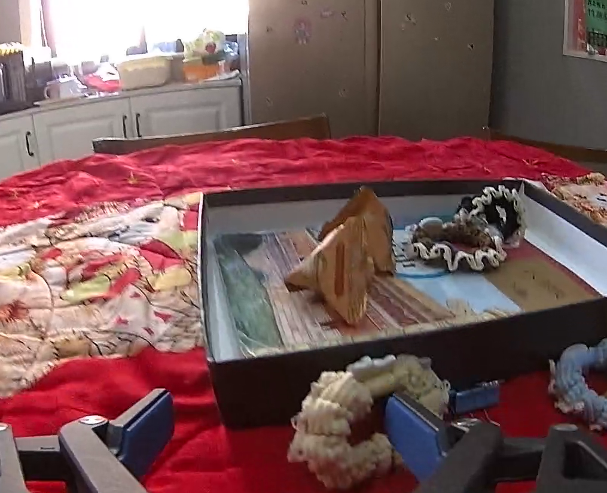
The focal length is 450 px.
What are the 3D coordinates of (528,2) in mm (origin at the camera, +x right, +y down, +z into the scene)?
(814, -902, 1291)

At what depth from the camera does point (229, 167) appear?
543mm

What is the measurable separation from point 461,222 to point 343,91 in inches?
47.70

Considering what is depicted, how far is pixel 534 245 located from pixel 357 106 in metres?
1.230

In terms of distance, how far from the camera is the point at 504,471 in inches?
3.09

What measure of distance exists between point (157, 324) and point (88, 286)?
0.084 metres

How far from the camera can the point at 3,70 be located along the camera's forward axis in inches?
58.14

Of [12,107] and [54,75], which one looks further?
[54,75]

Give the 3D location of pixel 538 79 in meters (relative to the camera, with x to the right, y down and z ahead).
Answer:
(0.824, -0.605, 1.336)

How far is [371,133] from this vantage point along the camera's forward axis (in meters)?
1.526

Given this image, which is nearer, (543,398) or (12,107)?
(543,398)

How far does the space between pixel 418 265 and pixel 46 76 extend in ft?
6.761

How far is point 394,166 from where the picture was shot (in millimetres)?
573

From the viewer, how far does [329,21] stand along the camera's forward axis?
1348 mm

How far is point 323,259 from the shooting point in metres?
0.254

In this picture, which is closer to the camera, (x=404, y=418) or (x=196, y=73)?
(x=404, y=418)

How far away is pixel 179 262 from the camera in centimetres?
32.6

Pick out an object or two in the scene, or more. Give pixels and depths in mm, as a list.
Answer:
- small blue clip (475, 395): 192 mm
- black tray (439, 356): 190 mm
- cream scrunchie (342, 425): 147 mm
